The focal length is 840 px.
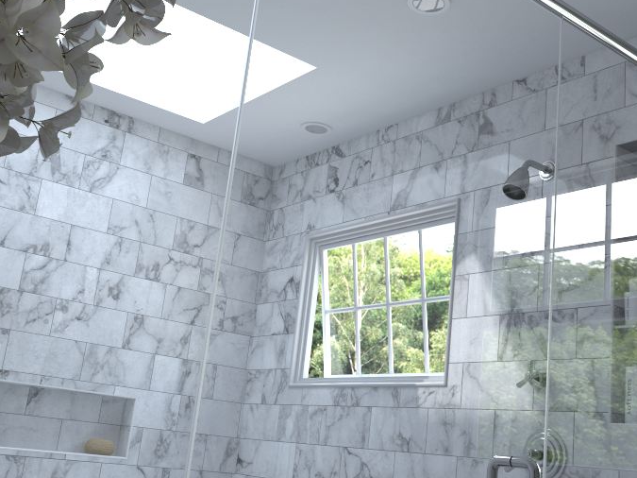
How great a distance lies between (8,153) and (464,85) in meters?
5.51

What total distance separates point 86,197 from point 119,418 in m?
1.54

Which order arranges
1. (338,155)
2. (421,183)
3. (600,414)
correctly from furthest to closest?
(338,155) > (421,183) > (600,414)

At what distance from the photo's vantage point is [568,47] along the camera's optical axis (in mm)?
6057

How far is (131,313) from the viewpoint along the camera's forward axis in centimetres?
552

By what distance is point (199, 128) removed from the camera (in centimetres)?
626

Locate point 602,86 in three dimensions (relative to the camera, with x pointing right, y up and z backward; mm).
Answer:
(2063, 1107, -5971)

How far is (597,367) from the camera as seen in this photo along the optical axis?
4788 millimetres

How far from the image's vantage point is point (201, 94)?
631cm

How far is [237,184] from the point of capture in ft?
20.8

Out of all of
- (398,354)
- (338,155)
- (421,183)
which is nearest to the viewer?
(398,354)

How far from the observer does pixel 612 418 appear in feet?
15.1

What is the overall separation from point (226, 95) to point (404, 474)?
10.1 ft

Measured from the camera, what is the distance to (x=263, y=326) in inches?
227

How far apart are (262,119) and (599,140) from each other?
2414 mm

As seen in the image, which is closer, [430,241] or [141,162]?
[430,241]

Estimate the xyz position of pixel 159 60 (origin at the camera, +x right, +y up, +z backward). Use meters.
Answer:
(-1.18, 1.33, -6.29)

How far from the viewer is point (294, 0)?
18.6 ft

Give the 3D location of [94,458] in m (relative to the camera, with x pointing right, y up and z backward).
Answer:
(-1.30, -1.28, -4.96)

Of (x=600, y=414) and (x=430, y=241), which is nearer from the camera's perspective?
(x=600, y=414)

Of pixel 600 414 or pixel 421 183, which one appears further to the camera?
pixel 421 183

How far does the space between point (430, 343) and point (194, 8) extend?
272cm

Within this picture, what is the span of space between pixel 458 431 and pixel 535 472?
10.1 feet
